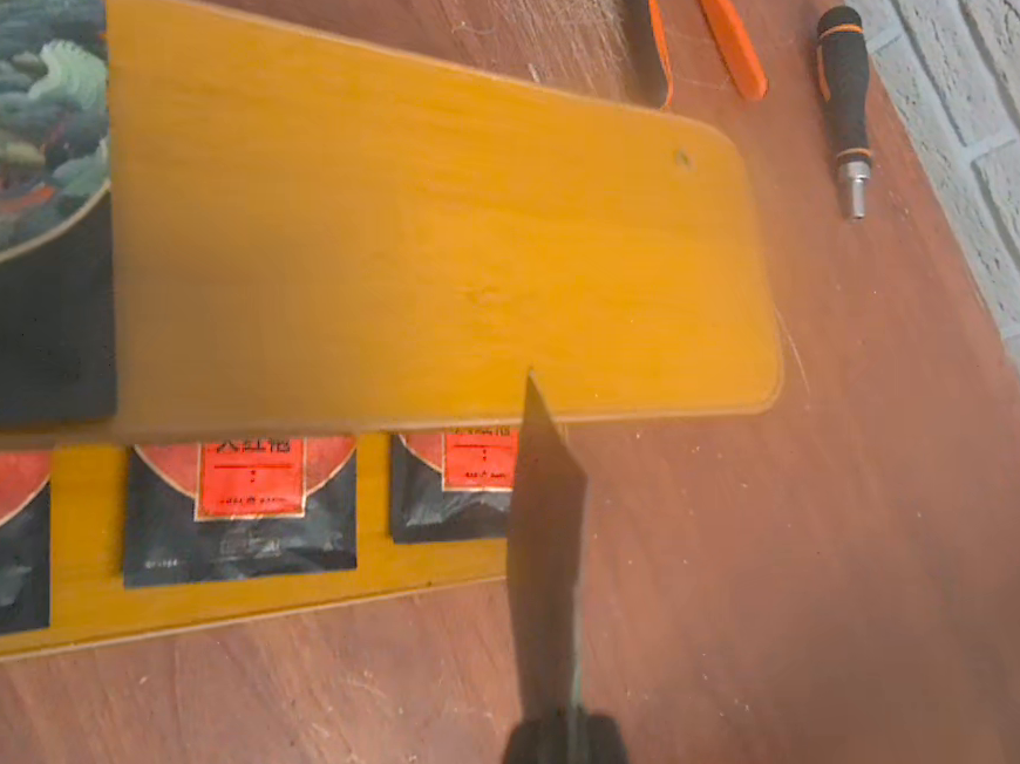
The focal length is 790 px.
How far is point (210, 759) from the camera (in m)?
0.27
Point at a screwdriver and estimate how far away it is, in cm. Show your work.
Pixel: (838, 28)
Edge pixels: (837, 6), (857, 219)
Apparent size = sqrt((857 - 837)**2 + (219 - 6)**2) = 214 px
True size ~ 15.1 cm
Distance = focal length * true size / apparent size = 790 * 15.1 / 214 = 55.7 cm
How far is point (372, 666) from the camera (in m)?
0.31
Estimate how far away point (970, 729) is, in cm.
48.9
